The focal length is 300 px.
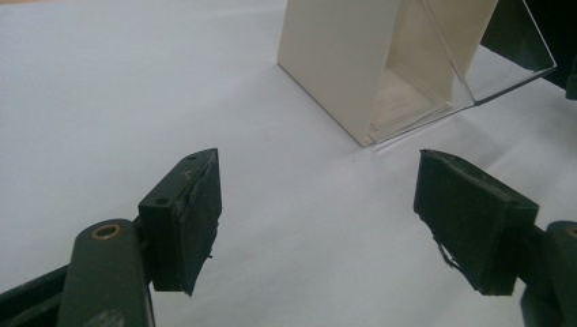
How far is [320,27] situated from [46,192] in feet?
0.688

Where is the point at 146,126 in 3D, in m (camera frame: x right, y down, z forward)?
(-0.101, -0.027, 0.208)

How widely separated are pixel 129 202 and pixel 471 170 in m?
0.167

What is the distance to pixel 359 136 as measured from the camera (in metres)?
0.233

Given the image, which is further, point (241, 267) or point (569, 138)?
point (569, 138)

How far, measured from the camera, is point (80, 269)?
54 millimetres

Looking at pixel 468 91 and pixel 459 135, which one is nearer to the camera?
pixel 468 91

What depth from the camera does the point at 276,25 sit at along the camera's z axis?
1.142 ft

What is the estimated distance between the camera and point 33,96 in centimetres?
20.6

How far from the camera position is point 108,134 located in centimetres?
19.7

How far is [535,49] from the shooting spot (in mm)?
232

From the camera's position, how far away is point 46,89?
21.3 cm

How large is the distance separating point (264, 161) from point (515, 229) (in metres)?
0.157

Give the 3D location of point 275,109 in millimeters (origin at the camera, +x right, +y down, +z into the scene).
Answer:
(-11, -45, 247)

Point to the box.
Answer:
[387,61]

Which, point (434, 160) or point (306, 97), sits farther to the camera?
point (306, 97)

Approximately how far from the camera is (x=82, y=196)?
0.165 meters
